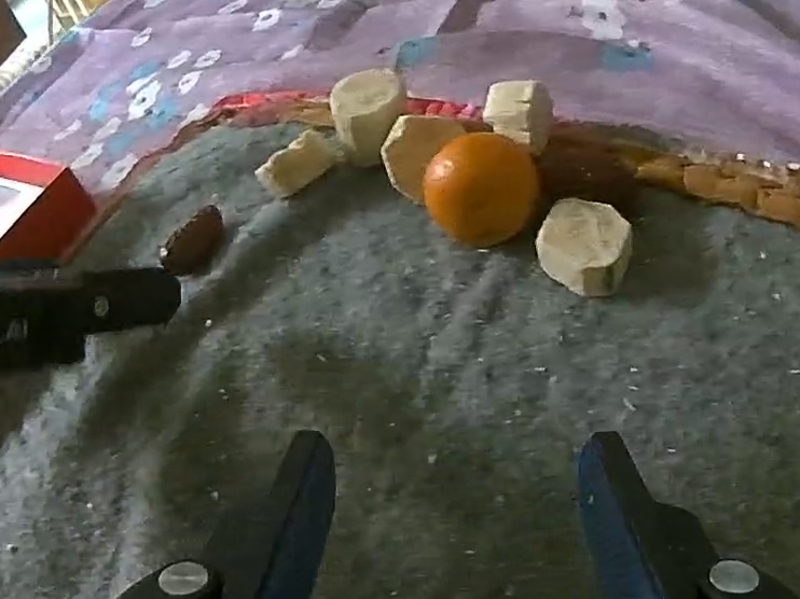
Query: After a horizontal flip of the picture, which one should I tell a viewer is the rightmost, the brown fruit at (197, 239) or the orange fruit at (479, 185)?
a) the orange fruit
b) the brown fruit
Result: b
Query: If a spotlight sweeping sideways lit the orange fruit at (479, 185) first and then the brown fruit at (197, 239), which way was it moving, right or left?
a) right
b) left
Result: b
